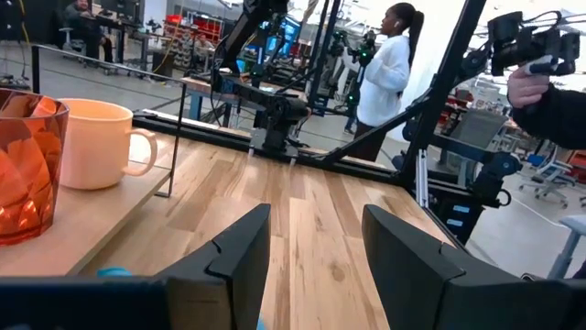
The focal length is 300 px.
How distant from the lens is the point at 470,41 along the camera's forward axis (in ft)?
2.24

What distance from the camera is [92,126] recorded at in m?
0.31

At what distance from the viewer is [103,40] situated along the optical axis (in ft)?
14.42

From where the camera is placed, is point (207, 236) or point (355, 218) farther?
point (355, 218)

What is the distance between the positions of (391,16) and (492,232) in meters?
2.31

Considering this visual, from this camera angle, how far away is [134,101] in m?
3.85

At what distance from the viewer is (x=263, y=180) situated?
0.62 meters

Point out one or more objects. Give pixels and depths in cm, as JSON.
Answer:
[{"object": "red cup", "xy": [23, 170], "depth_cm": 22.8}, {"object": "mug", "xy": [96, 142], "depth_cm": 31.8}]

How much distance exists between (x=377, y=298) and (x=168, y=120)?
0.67 m

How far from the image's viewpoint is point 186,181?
1.737ft

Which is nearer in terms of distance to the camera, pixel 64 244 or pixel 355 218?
pixel 64 244

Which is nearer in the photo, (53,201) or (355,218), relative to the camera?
(53,201)

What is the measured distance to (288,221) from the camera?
1.607ft

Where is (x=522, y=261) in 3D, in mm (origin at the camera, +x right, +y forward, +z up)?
(1952, 2517, -806)

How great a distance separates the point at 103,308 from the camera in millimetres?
35

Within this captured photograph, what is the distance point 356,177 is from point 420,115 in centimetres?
22.6

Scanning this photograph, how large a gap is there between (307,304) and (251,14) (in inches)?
26.02

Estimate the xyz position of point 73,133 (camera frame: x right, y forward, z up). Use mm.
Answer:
(-229, 304, 36)
